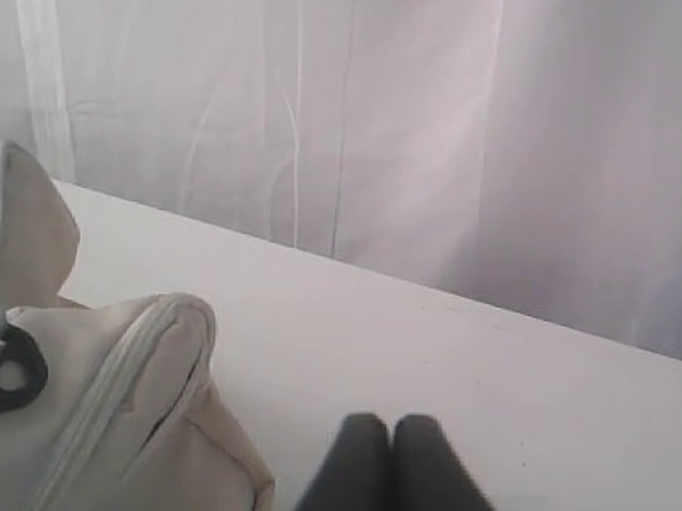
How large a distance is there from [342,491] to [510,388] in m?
0.61

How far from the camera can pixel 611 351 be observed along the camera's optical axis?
2.466 feet

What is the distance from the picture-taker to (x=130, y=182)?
1.04 meters

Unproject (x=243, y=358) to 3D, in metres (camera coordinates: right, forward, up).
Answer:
(-0.081, 0.705, -0.085)

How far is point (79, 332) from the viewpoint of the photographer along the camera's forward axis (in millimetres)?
351

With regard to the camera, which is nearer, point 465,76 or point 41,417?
point 41,417

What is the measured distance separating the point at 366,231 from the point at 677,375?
1.147ft

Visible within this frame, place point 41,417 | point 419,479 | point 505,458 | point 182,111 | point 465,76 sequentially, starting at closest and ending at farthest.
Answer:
point 419,479
point 41,417
point 505,458
point 465,76
point 182,111

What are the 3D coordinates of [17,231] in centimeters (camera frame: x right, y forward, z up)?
(-17.2, 45.9, 1.3)

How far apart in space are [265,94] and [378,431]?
2.694 feet

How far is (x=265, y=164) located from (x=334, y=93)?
12.5cm

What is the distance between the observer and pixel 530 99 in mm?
773

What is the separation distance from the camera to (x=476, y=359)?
72.4 centimetres

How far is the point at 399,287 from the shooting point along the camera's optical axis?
0.84 m

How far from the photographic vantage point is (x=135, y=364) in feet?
1.13

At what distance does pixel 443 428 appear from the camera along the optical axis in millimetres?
634

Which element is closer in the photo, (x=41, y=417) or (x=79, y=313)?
(x=41, y=417)

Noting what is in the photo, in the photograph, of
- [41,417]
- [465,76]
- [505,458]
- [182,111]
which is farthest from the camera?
[182,111]

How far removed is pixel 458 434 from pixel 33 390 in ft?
1.28

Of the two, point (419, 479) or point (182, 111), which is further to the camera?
point (182, 111)

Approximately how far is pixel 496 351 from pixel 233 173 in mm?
389

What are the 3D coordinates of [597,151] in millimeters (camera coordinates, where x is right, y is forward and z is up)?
(234, 762, 95)

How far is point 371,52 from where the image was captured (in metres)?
0.83
